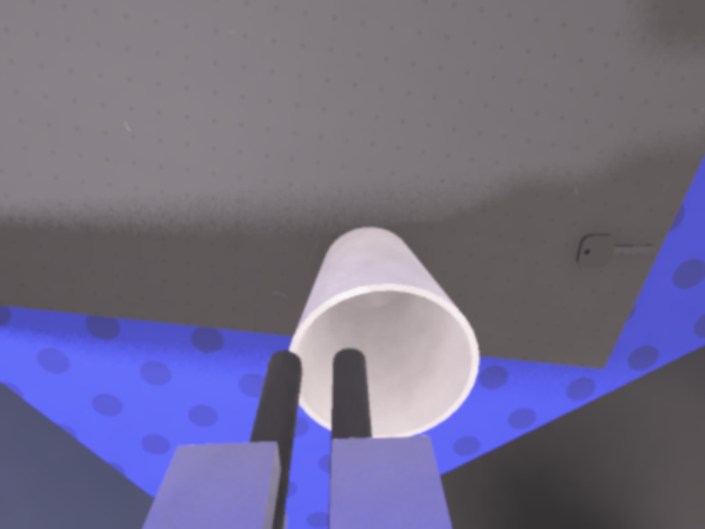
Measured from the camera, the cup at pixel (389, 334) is 27.7 centimetres away.
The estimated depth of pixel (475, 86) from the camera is 25.0 centimetres.
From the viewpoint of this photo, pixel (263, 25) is 23.5 centimetres away.
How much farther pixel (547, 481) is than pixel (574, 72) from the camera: 143.8 centimetres.
